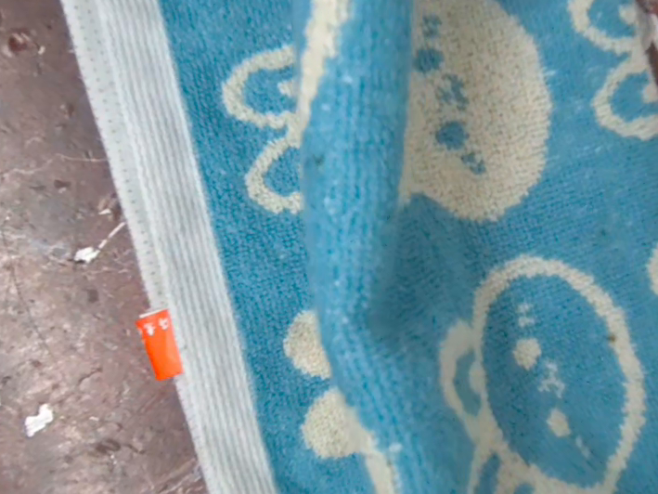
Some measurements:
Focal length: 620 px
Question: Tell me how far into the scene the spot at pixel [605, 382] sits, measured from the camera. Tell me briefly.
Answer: Somewhere near 13.7 cm.

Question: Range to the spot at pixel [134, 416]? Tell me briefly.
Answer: Roughly 17.0 cm.

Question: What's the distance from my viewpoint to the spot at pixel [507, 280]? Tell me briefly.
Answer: About 13.7 cm from the camera.

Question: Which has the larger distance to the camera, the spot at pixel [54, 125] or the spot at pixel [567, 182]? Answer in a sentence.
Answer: That's the spot at pixel [54, 125].

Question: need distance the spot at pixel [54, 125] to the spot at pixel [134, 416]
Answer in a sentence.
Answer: It's about 7.2 cm.

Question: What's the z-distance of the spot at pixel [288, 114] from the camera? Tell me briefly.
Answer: Close to 16.1 cm.

